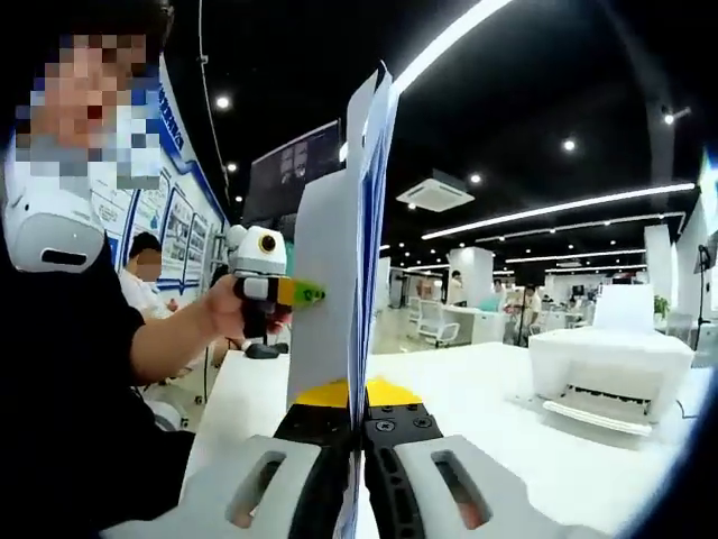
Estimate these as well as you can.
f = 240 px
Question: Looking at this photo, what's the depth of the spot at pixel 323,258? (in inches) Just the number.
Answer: 9.0

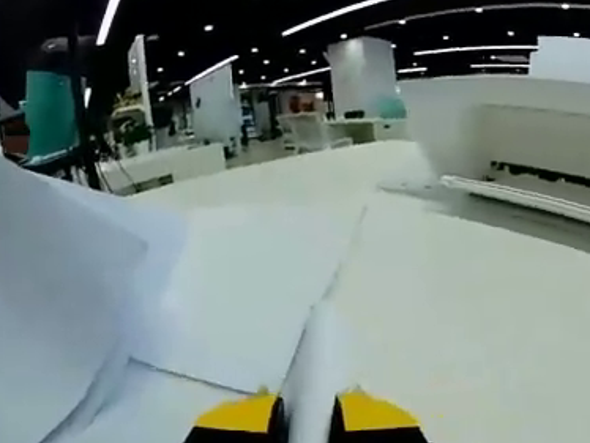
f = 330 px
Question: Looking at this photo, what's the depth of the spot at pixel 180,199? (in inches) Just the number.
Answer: 21.3

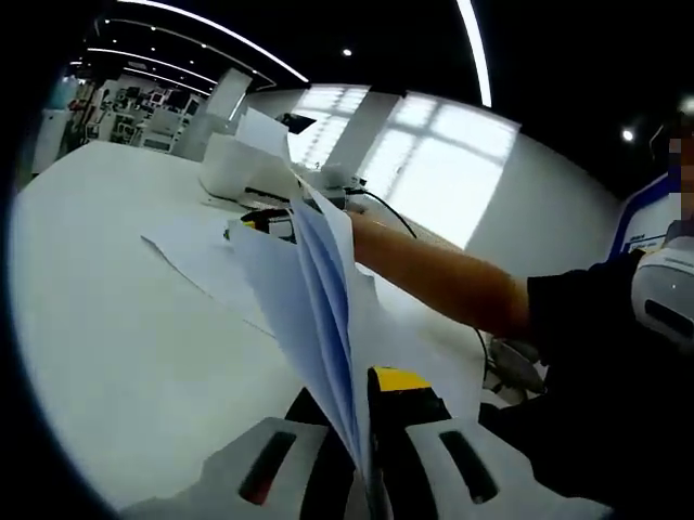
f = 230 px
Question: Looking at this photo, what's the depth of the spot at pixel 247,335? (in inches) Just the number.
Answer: 6.7

